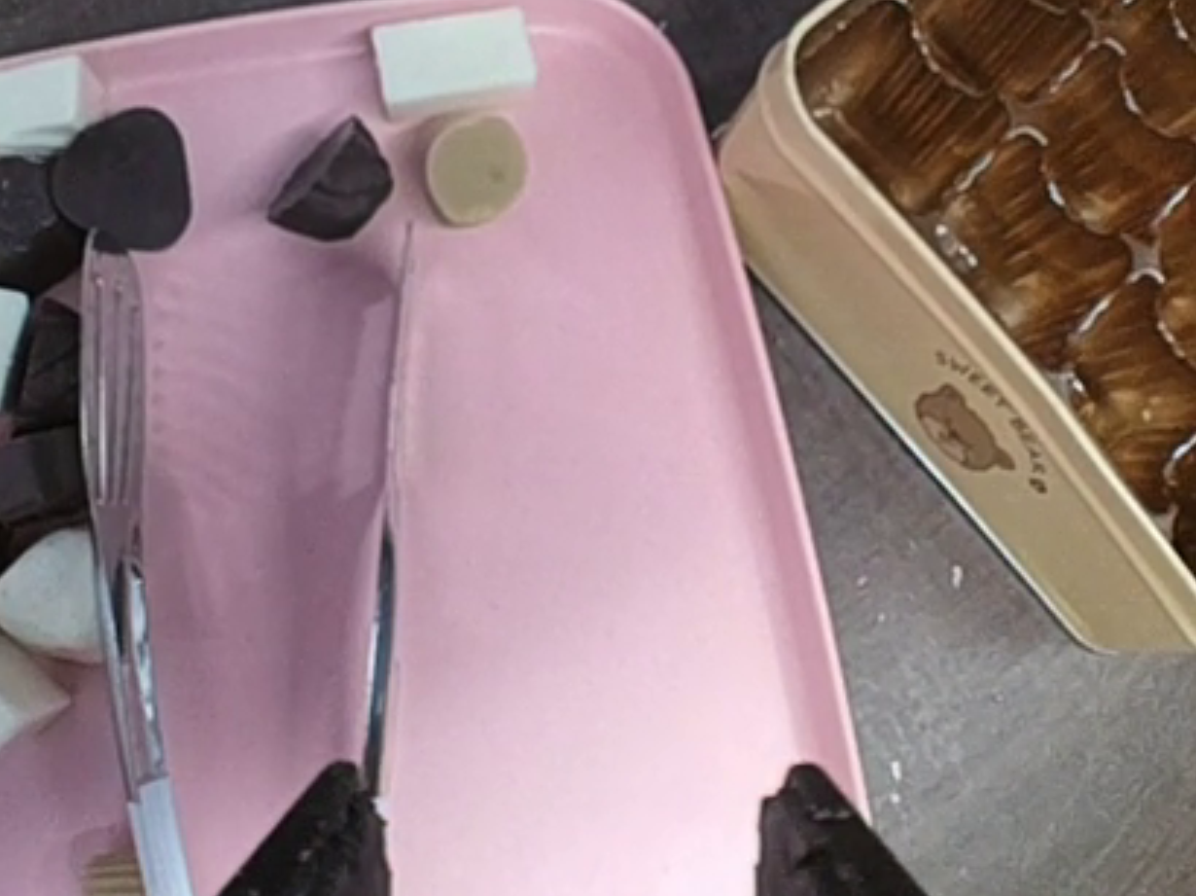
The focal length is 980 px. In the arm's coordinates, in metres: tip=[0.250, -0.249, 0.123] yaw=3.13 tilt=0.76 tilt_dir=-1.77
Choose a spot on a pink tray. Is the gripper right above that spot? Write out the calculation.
Pink tray: pixel (616, 646)
Going straight down, the gripper lands at: (481, 714)
Error right in the picture ≈ 0.030 m
Error up in the picture ≈ 0.015 m
Picture right, in the arm's axes = (cos(yaw), sin(yaw)) = (cos(3.13), sin(3.13)) = (-1.000, 0.012)
Picture up, in the arm's axes = (-sin(yaw), cos(yaw)) = (-0.012, -1.000)
Move = error right × picture right + error up × picture up = 0.030 × (-1.000, 0.012) + 0.015 × (-0.012, -1.000) = (-0.030, -0.015) m
Target = tip + move = (0.250, -0.249) + (-0.030, -0.015) = (0.220, -0.264) m
Length of the move = √((-0.030)² + (-0.015)²) = 0.034 m
Lined up (within 0.02 m)? 0.034 ≥ 0.02, so no
